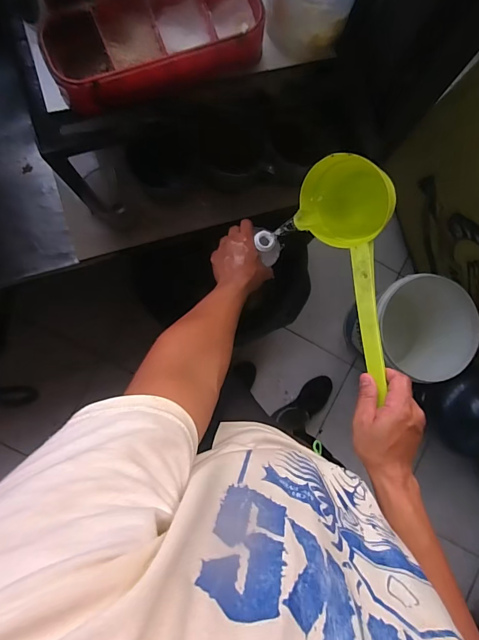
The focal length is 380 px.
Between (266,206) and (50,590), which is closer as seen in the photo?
(50,590)

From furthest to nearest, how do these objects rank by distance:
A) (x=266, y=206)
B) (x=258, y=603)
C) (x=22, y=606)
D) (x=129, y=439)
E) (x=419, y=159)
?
1. (x=419, y=159)
2. (x=266, y=206)
3. (x=129, y=439)
4. (x=258, y=603)
5. (x=22, y=606)

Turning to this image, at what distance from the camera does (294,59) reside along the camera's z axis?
0.577 metres

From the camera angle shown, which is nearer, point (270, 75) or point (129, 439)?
point (129, 439)

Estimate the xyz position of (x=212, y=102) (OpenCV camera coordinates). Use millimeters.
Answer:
(-44, -375, 639)

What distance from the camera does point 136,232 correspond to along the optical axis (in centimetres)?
83.1

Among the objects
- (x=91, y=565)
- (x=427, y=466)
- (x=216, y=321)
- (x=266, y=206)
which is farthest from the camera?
(x=427, y=466)

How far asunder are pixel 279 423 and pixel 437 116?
1.089 metres

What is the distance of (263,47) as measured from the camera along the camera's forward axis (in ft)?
1.860

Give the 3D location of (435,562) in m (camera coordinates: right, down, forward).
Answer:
(0.205, 0.251, 0.386)

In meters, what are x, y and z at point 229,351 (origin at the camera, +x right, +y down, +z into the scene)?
(-0.011, 0.037, 0.454)

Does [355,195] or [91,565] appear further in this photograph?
[355,195]

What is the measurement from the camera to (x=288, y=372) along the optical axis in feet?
4.680

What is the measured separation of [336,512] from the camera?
339 mm

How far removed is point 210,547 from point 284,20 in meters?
0.652

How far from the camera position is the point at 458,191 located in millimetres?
1081

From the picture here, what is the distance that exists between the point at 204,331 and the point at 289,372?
1.038m

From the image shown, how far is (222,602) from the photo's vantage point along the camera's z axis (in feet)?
0.618

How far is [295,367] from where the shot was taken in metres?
1.425

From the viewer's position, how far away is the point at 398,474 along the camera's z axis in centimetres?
41.9

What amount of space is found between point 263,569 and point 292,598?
0.022 m

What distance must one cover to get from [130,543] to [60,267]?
717 millimetres

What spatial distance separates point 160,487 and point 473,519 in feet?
5.748
